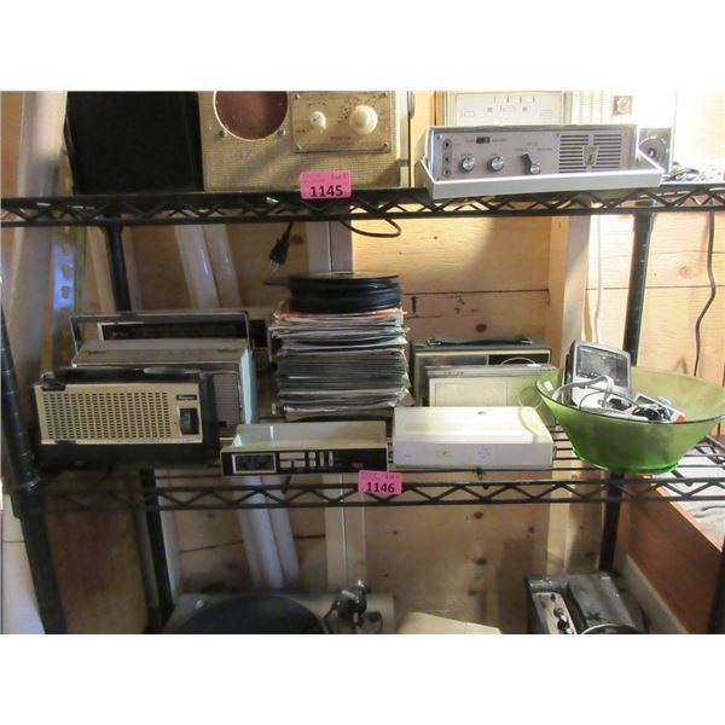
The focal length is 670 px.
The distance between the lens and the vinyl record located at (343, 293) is 1072 mm.
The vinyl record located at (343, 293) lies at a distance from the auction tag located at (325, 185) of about 180 mm.
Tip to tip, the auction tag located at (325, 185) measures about 75 mm.
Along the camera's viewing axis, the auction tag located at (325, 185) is 968 mm out.
